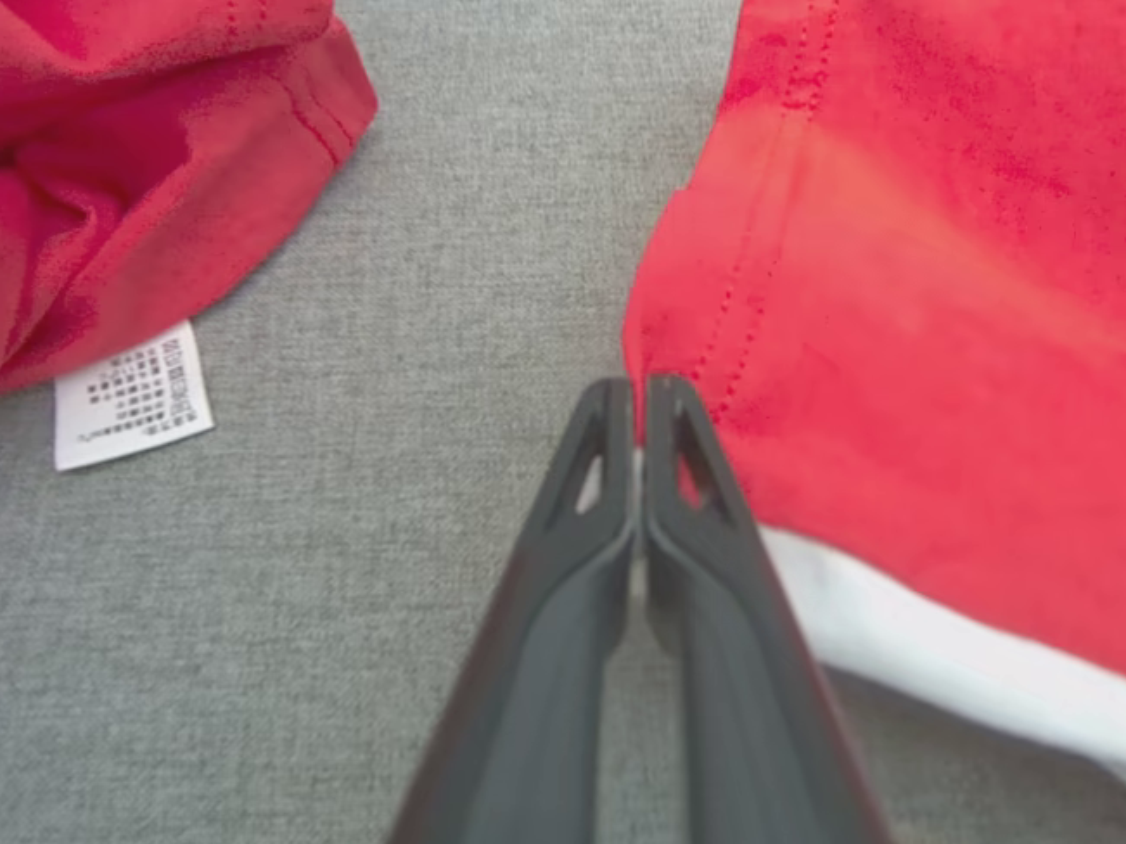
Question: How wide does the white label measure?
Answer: about 2.6 centimetres

